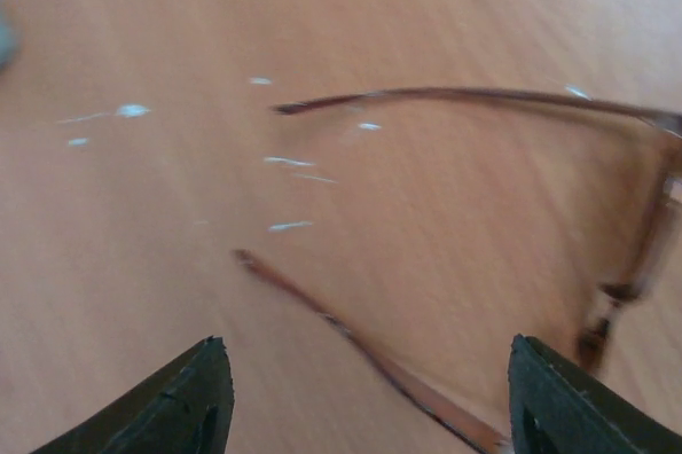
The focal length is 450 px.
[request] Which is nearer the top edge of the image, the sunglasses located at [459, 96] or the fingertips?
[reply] the sunglasses located at [459, 96]
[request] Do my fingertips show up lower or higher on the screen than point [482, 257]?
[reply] lower
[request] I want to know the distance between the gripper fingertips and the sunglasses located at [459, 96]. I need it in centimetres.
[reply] 12.2 centimetres
